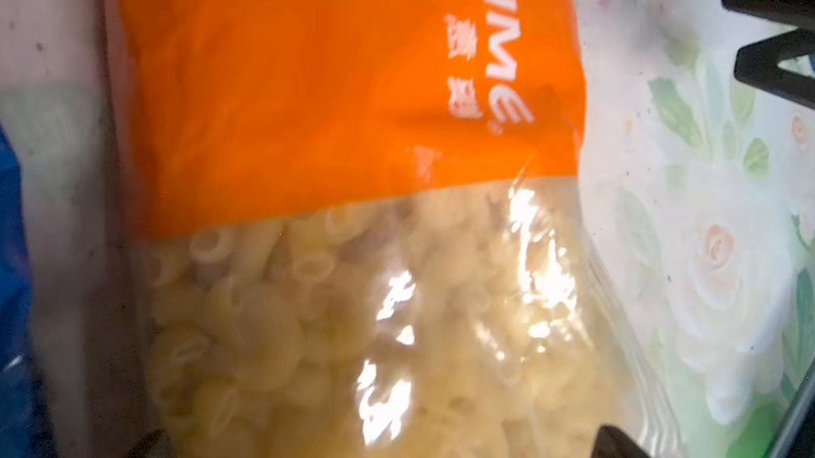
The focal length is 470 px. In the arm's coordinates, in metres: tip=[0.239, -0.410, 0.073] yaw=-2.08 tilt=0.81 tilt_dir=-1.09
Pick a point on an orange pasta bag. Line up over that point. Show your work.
Orange pasta bag: at (390, 373)
Going straight down, the gripper lands at: (361, 440)
Error right in the picture ≈ 0.006 m
Error up in the picture ≈ 0.011 m
Picture right, in the arm's axes = (cos(yaw), sin(yaw)) = (cos(-2.08), sin(-2.08)) = (-0.487, -0.873)
Picture up, in the arm's axes = (-sin(yaw), cos(yaw)) = (0.873, -0.487)
Move = error right × picture right + error up × picture up = 0.006 × (-0.487, -0.873) + 0.011 × (0.873, -0.487) = (0.007, -0.011) m
New position = tip + move = (0.239, -0.410) + (0.007, -0.011) = (0.246, -0.421) m
Length of the move = √(0.007² + (-0.011)²) = 0.013 m
Lined up before moving (within 0.02 m)? 0.013 < 0.02, so yes
